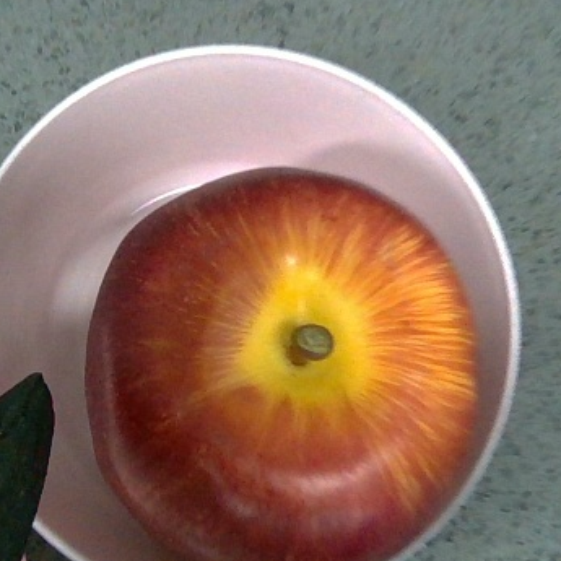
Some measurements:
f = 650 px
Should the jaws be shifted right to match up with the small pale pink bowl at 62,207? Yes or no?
No
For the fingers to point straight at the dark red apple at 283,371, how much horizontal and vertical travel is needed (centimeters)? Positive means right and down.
-0.6, -0.3
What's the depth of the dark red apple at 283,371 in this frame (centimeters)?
10.3
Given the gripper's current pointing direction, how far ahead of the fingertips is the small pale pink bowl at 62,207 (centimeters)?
5.7
